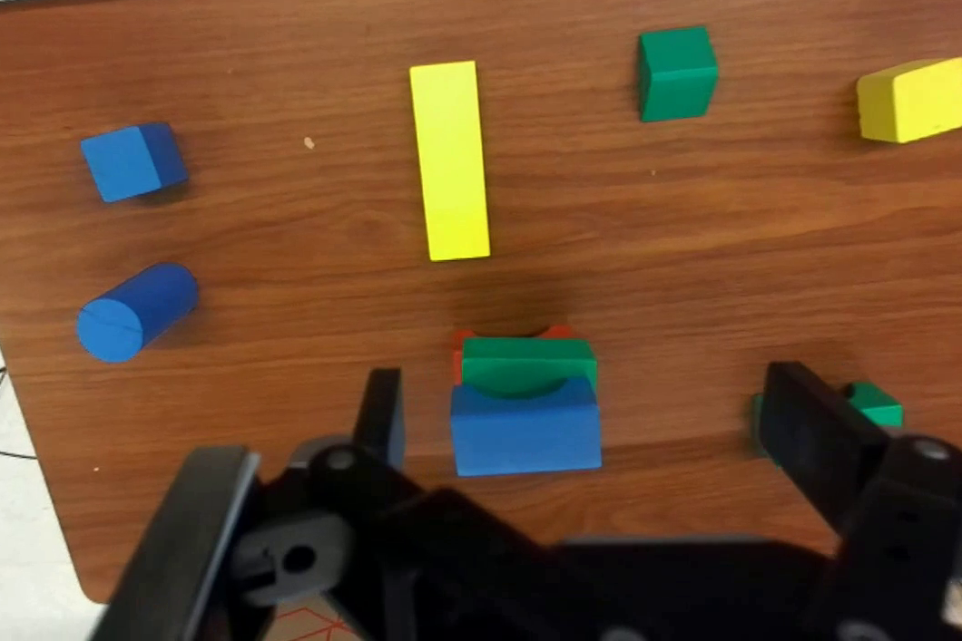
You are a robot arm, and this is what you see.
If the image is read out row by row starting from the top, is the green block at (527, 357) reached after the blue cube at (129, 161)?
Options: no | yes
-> yes
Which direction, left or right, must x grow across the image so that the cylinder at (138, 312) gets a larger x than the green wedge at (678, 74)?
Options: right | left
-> left
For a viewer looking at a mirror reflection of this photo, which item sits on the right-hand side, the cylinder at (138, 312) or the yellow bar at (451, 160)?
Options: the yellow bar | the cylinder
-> the cylinder
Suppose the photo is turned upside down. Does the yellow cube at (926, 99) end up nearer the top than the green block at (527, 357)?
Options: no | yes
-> no
